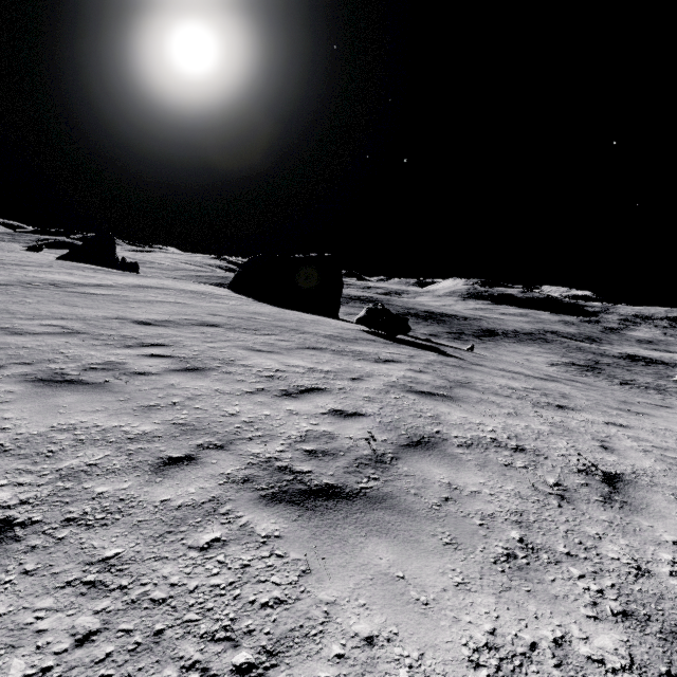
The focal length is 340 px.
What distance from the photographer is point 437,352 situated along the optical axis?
12820mm

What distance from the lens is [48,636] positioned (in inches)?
63.2

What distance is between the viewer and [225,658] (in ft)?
5.24

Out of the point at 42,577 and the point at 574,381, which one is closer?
the point at 42,577

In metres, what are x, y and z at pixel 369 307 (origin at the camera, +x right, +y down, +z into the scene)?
(1.58, -1.58, 17.17)

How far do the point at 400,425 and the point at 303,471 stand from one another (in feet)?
6.08

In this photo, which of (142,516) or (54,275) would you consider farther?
(54,275)

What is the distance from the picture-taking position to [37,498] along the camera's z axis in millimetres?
2484

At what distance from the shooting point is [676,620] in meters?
2.13

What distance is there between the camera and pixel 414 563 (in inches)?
92.0

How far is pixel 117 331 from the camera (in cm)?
853

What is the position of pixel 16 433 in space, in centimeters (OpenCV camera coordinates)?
(-314, 92, 330)

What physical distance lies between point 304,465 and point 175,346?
5.52m

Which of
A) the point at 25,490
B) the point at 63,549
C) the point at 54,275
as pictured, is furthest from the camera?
the point at 54,275

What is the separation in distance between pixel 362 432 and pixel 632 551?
8.74ft

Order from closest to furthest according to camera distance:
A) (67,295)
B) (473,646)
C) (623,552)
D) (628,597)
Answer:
(473,646) → (628,597) → (623,552) → (67,295)

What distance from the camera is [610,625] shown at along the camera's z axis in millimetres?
2035

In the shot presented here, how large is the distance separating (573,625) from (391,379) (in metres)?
5.31

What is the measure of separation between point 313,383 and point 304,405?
115 centimetres

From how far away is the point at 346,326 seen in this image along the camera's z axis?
17.2 meters

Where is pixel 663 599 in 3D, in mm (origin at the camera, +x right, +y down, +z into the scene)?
(2207, 1769, 2297)

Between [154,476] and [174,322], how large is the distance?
9366 mm

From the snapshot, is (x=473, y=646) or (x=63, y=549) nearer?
(x=473, y=646)
